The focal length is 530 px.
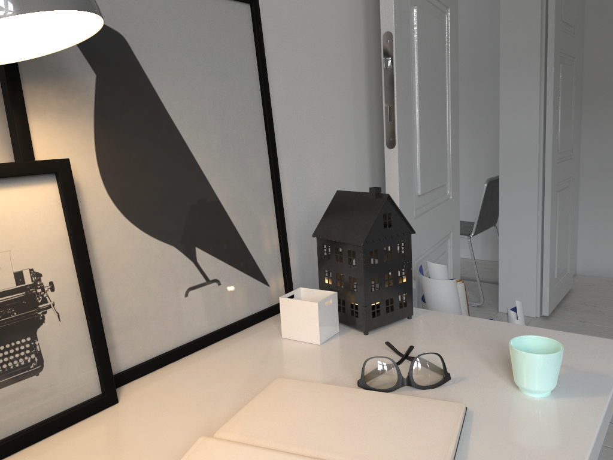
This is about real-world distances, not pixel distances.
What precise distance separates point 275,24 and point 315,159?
0.32m

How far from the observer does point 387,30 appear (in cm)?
123

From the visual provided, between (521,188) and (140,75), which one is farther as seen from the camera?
(521,188)

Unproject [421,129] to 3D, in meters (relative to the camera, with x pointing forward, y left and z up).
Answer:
(1.44, -0.31, 0.27)

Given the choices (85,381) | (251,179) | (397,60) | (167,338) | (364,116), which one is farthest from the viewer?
(364,116)

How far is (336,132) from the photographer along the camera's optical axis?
4.40 feet

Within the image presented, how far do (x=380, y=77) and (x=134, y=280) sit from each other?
982 mm

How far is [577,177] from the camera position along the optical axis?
12.5 feet

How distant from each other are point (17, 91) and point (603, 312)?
130 inches

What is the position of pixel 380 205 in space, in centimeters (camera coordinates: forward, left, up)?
(90, -13, 4)

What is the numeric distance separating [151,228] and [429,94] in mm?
972

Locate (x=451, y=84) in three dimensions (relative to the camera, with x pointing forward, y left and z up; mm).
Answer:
(1726, -472, 468)

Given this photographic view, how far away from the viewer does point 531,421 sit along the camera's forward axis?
24.4 inches

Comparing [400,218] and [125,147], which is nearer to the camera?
[125,147]

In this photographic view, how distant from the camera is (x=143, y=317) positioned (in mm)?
812

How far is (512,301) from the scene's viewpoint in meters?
3.16

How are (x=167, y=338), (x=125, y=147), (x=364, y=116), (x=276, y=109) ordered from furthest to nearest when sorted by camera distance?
(x=364, y=116), (x=276, y=109), (x=167, y=338), (x=125, y=147)

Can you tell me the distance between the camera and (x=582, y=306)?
10.6ft

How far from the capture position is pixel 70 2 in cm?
48

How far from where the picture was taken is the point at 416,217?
1.44m

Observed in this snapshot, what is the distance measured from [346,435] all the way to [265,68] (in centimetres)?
71

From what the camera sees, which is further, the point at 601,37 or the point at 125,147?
the point at 601,37

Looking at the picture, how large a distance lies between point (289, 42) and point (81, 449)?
90cm
